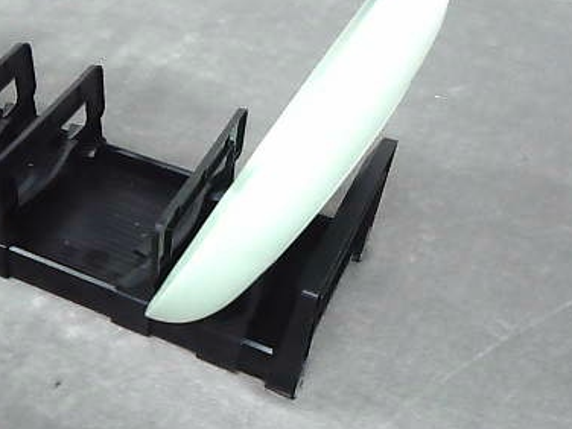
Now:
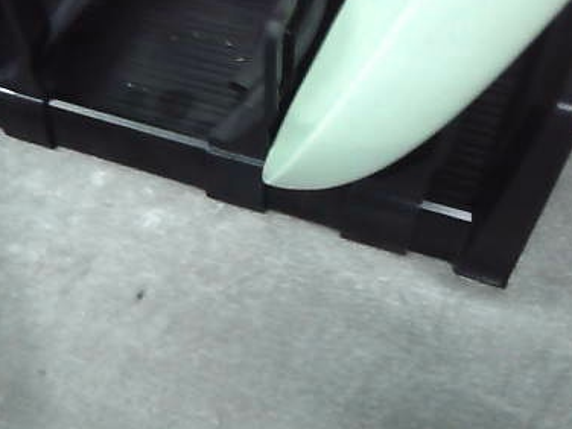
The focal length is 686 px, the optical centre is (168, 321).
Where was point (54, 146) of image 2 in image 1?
[7, 277]
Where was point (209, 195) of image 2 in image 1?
[113, 321]
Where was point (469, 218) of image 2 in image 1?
[270, 352]
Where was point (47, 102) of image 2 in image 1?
[9, 248]
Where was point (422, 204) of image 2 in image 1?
[243, 340]
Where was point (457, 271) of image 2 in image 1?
[266, 386]
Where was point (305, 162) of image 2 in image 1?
[164, 305]
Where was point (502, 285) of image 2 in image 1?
[291, 397]
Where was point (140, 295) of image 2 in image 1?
[58, 383]
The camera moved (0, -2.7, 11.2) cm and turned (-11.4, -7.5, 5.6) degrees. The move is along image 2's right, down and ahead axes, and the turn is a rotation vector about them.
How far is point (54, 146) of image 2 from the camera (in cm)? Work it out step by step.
In image 1: (7, 277)
Lens distortion: small
With the camera's turn undone = (7, 277) rotated by (11.4, 7.5, -5.6) degrees = (86, 151)
Shift in x = 86 - 54 = 32 px
Pixels from centre = 86 - 168 = -82 px
Depth = (focal length * move right - pixels from centre * move ahead) / shift = (686 * 0 - (-82) * 11.2) / 32 = (0 - (-918.4)) / 32 = 918.4 / 32 = 28.7 cm
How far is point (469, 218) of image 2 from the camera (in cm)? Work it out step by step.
In image 1: (270, 352)
Lens distortion: small
With the camera's turn undone = (270, 352) rotated by (11.4, 7.5, -5.6) degrees = (362, 198)
Shift in x = 362 - 469 = -107 px
Pixels from centre = 362 - 168 = 194 px
Depth = (focal length * move right - pixels from centre * move ahead) / shift = (686 * 0 - 194 * 11.2) / (-107) = (0 - 2172.8) / (-107) = -2172.8 / (-107) = 20.3 cm
